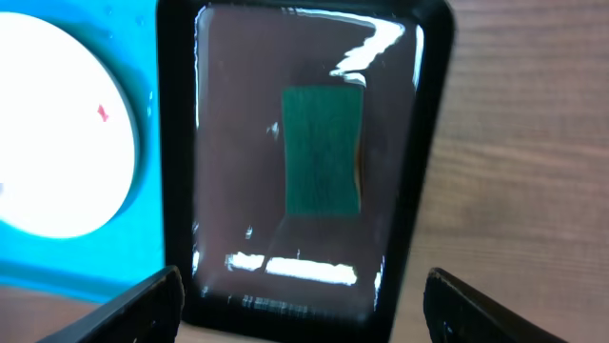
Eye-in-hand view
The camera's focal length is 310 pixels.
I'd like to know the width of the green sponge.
Roughly 52 mm.
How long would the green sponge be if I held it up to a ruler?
It measures roughly 97 mm.
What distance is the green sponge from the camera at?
209 mm.
